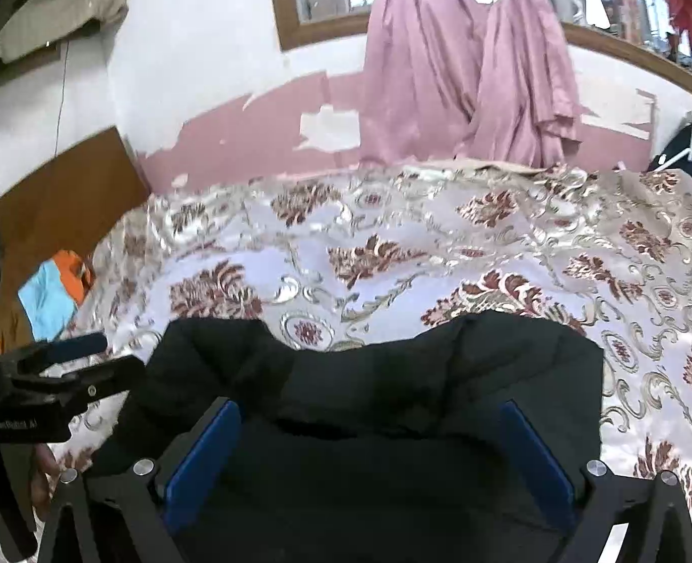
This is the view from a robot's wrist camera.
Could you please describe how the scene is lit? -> Bright, with daylight from the window.
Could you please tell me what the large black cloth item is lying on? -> The black cloth item is lying on a pale patterned fabric cover.
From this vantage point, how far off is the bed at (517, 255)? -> 42.0 centimetres
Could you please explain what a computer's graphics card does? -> A graphics card processes and produces the images shown on a computer's display.
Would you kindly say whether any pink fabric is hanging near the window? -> Yes, there is.
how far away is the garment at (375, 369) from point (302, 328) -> 17.1 centimetres
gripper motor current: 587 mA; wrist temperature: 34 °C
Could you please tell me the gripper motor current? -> 587 mA
